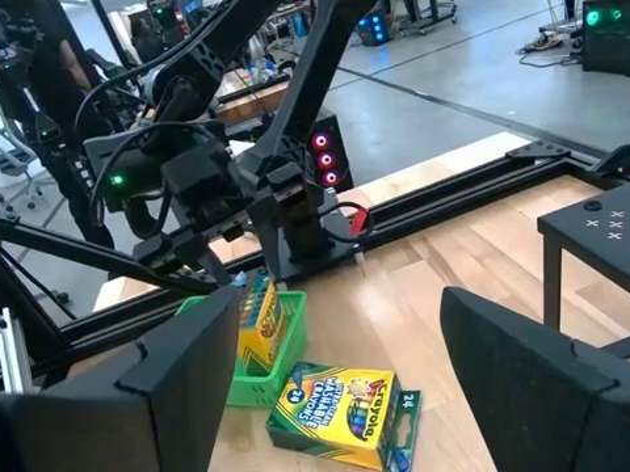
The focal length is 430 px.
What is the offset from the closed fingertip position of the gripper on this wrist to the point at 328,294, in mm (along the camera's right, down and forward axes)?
(8, 52, 401)

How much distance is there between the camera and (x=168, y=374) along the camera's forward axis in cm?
6.3

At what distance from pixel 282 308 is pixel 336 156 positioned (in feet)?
6.719

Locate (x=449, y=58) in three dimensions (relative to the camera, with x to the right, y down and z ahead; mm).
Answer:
(1318, -1746, 4184)

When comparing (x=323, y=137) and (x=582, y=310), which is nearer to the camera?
(x=582, y=310)

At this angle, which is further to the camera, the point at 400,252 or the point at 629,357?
the point at 400,252

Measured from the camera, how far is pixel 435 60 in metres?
4.281

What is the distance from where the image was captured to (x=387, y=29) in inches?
214.78

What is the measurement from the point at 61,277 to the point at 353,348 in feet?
9.144

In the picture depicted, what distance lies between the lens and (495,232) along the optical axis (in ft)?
1.700

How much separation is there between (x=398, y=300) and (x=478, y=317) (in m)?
0.389

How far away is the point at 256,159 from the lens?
0.469 m

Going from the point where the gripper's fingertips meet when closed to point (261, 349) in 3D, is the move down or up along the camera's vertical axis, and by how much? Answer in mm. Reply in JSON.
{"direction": "down", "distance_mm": 81}

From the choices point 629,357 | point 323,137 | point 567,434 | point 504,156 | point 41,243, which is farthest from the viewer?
point 323,137

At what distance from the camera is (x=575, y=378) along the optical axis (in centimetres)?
6.3

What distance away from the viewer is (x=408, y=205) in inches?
23.72

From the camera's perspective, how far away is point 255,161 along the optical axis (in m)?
0.469

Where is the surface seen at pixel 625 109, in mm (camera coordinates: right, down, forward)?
(1744, -712, 2409)

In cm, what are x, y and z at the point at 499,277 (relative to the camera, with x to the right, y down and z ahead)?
(19.4, 4.4, 45.4)

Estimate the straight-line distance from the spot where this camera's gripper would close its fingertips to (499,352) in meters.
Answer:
0.039

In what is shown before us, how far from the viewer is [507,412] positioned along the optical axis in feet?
0.260

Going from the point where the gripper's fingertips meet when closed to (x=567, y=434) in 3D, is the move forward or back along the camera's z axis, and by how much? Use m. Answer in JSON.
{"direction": "back", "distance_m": 0.045}

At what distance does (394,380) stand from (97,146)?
36.2 centimetres

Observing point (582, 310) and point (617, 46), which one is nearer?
point (582, 310)

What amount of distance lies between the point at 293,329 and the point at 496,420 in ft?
1.105

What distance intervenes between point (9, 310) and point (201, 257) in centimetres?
26.9

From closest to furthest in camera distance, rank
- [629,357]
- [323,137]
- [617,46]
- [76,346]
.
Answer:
[629,357] → [76,346] → [323,137] → [617,46]
